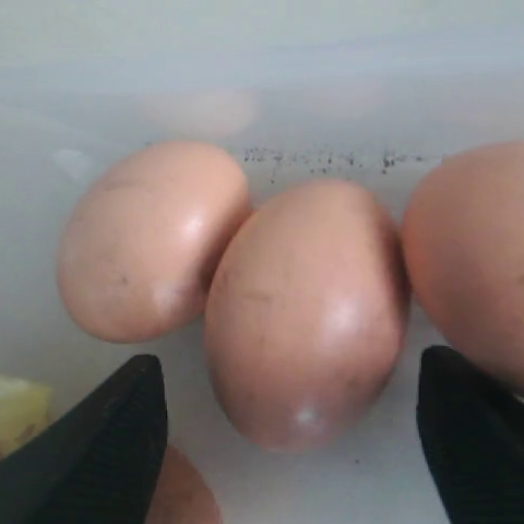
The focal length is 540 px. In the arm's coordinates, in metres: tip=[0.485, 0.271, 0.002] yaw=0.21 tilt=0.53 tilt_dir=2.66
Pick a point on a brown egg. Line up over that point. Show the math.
Brown egg: at (306, 310)
Spot straight below the gripper: (291, 391)
Error right in the image: about 0.011 m
Error up in the image: about 0.022 m
Image right, in the arm's axes = (cos(yaw), sin(yaw)) = (cos(0.21), sin(0.21)) = (0.978, 0.208)
Image up, in the arm's axes = (-sin(yaw), cos(yaw)) = (-0.208, 0.978)
Move = error right * image right + error up * image up = 0.011 * (0.978, 0.208) + 0.022 * (-0.208, 0.978) = (0.006, 0.024) m
Target = tip + move = (0.485, 0.271) + (0.006, 0.024) = (0.491, 0.295) m
Length of the move = sqrt(0.006^2 + 0.024^2) = 0.025 m
Lined up before moving (within 0.02 m)? 0.025 >= 0.02, so no
